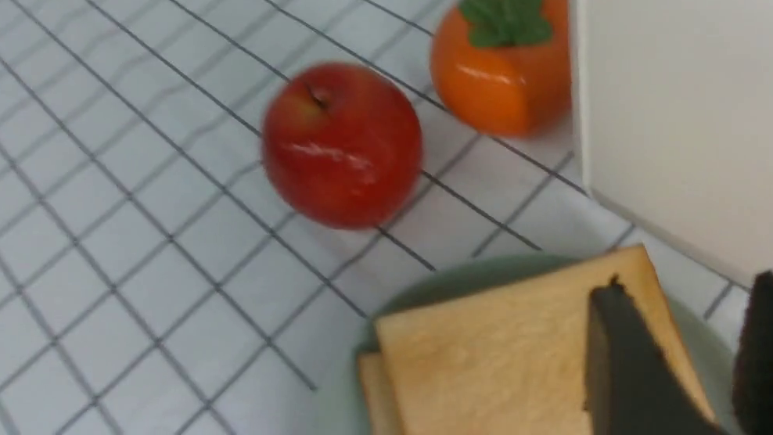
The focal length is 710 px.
How broad is the apple?
83 mm
Distance of the persimmon from the lens?
349 mm
